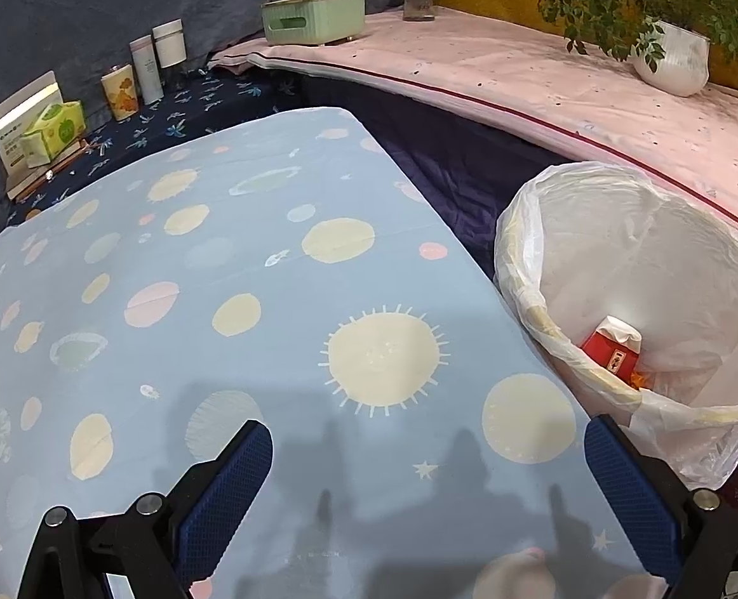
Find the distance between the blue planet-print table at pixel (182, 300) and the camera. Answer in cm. Close to 26.0 centimetres.
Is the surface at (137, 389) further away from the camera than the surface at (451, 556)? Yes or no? Yes.
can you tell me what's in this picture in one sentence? a two-fingered gripper is over a light blue cloth printed with suns and planets, with a white-lined bin on the right, a plant in a white pot, and some small containers in the back left.
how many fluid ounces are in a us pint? there are 16 fluid ounces in a us pint.
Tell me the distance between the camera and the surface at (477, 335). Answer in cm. Depth: 21.4 centimetres.
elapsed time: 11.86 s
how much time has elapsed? 11.86 seconds have elapsed.
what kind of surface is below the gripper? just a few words a light blue space-print cloth
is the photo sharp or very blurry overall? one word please sharp
